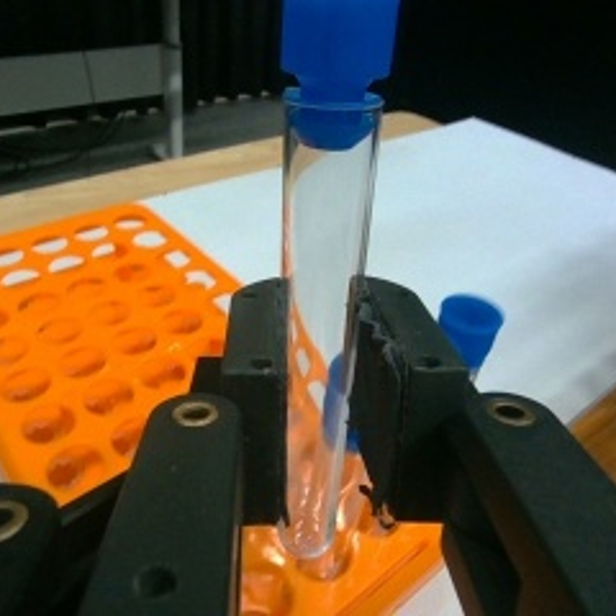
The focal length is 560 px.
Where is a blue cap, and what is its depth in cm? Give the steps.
Position in the image: (473, 319)
Edges: (439, 314), (491, 340)
Size in pixels = sqrt((491 - 439)^2 + (340 - 314)^2) = 58 px
True size: about 1.5 cm
Depth = focal length * true size / size in pixels = 560 * 1.5 / 58 = 14.5 cm
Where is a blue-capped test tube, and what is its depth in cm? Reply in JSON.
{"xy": [337, 32], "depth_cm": 6.4}
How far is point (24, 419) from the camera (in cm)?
19.3
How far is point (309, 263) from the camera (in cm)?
7.8
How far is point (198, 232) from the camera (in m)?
0.396
